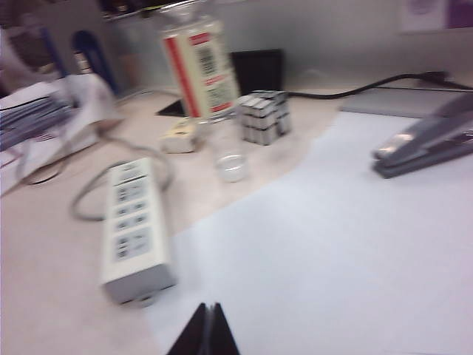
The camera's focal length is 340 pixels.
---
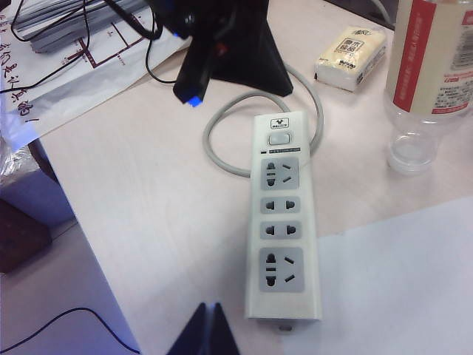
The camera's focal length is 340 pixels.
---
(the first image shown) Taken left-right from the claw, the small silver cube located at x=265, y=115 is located 4 centimeters right.
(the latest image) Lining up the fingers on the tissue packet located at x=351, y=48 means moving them 13 centimeters right and 0 centimeters up.
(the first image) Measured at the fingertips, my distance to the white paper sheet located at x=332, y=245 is 22 centimeters.
